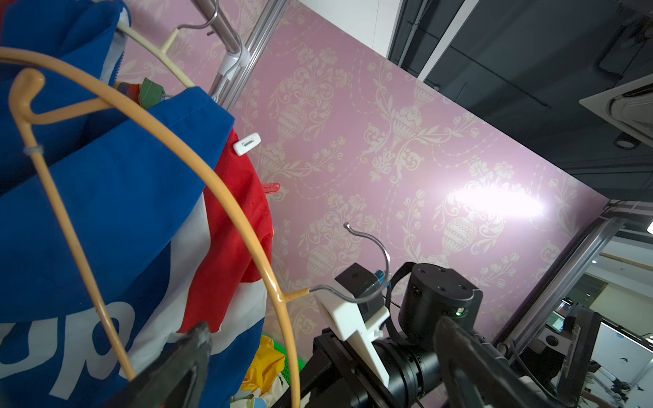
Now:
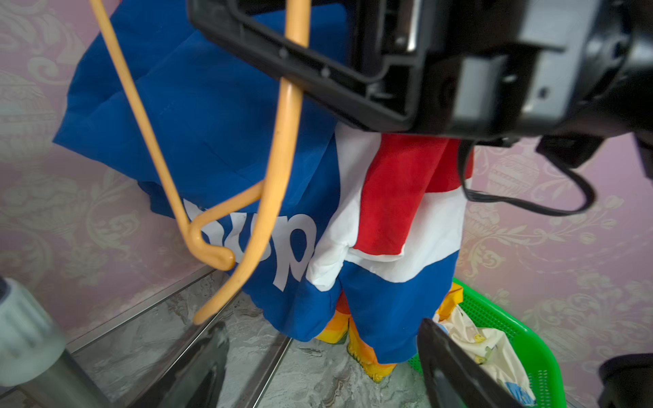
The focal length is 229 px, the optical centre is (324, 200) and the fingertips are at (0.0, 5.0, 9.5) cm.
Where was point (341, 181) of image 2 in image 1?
[171, 276]
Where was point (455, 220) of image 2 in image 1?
[260, 296]
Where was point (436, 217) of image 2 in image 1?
[246, 299]
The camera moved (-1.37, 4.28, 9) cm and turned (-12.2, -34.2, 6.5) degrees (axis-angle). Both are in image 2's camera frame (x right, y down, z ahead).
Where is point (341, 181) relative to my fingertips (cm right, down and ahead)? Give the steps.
Match in image 1: (171, 276)
Lens distortion: small, but non-square pixels can throw off triangulation
Estimated depth ~ 22.1 cm
Right of the camera = (x - centre x) * depth / focal length = (341 - 324) * 22.1 / 229 = 1.6 cm
Down from the camera = (y - centre y) * depth / focal length = (181 - 200) * 22.1 / 229 = -1.8 cm
Offset = (right, down, depth) - fingertips = (1.6, -1.8, 22.1) - (0.0, 5.0, 9.5) = (1.6, -6.8, 12.6) cm
Would the fingertips close on that exact spot? no
